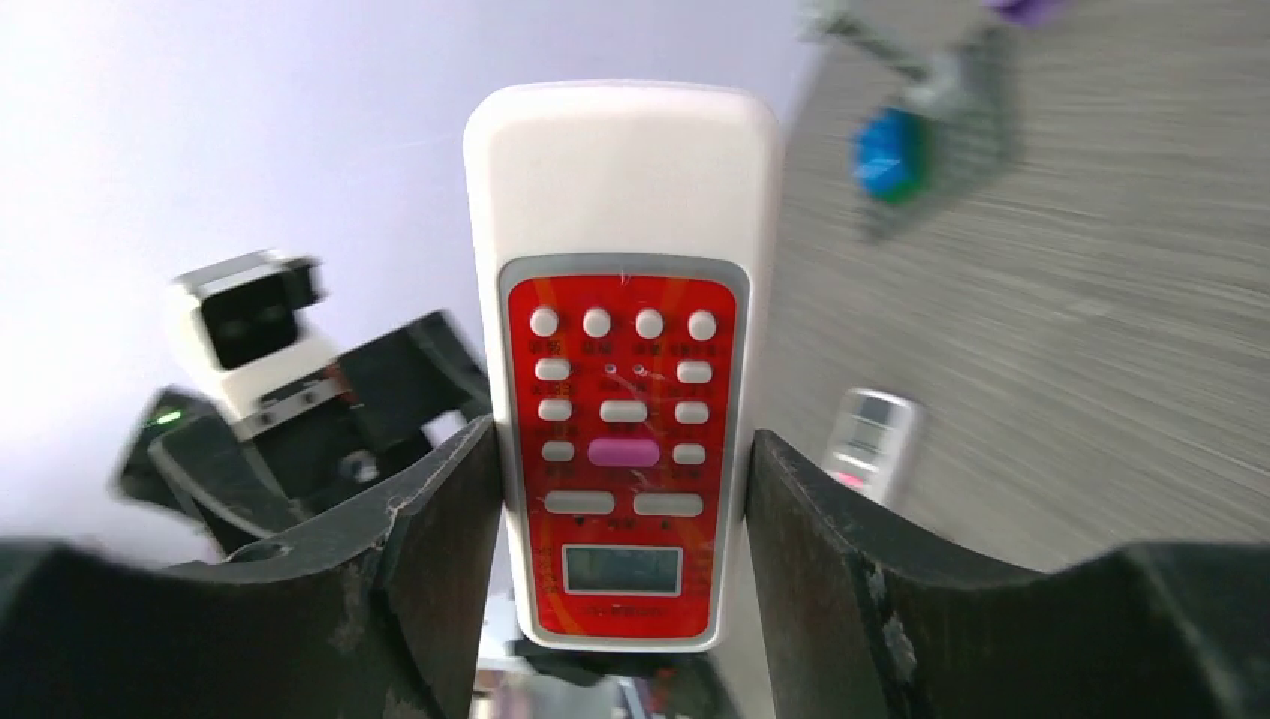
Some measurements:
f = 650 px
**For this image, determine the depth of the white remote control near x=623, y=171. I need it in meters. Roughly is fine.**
0.11 m

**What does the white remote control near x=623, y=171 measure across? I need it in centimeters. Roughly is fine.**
5 cm

